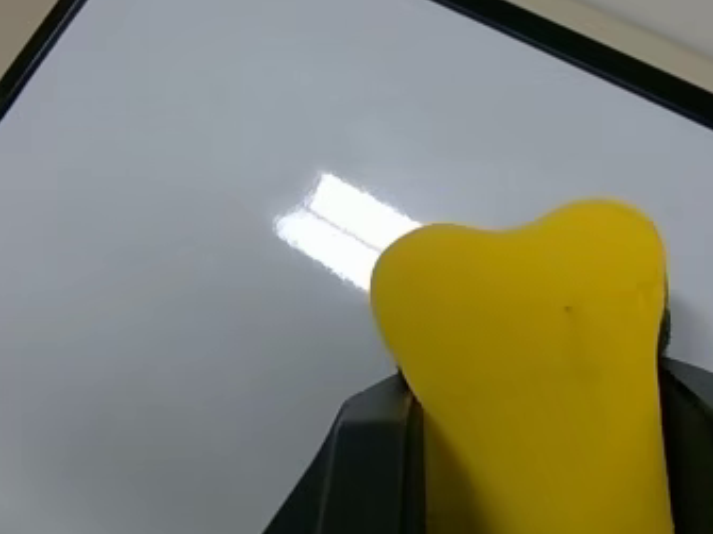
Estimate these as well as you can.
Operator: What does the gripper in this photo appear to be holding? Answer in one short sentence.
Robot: It appears to be holding a yellow object with a rounded, two-lobed end.
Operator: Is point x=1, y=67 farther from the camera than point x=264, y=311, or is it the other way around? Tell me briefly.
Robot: Point x=1, y=67, I'd say.
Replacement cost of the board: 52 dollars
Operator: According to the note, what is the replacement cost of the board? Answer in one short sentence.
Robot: The replacement cost of the board is 52 dollars.
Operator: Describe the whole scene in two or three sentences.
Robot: A yellow object with a two-lobed end sits between dark gripper fingers in the lower right of the view. Behind it is a glossy whiteboard with a black border and no visible writing, and a bright light is reflected on its surface.
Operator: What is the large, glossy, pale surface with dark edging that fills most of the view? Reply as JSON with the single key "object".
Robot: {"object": "whiteboard"}
